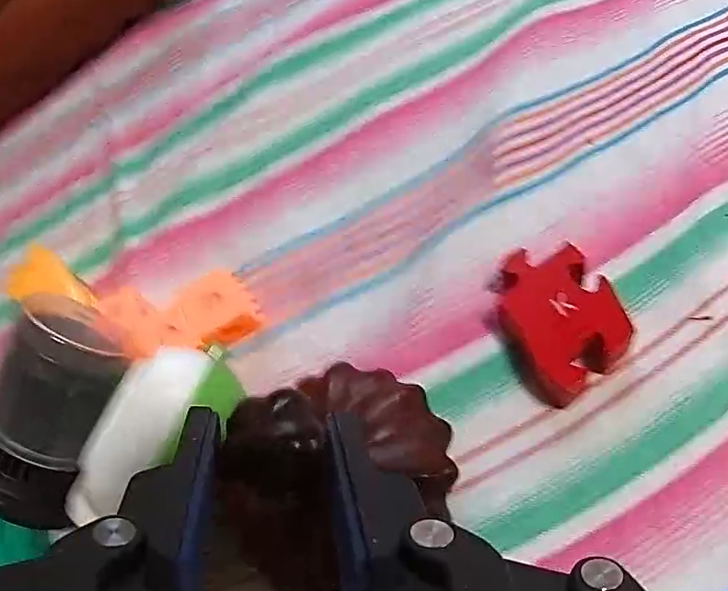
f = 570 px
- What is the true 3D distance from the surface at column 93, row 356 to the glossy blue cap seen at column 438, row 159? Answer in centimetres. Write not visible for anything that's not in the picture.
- not visible
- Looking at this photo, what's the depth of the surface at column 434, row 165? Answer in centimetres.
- 22.4 cm
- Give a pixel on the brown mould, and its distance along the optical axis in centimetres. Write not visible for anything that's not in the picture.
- column 398, row 429, 14.3 cm
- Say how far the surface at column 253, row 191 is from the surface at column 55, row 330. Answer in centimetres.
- 11.1 cm
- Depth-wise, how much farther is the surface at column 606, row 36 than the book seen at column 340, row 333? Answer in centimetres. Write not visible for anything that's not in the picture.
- not visible
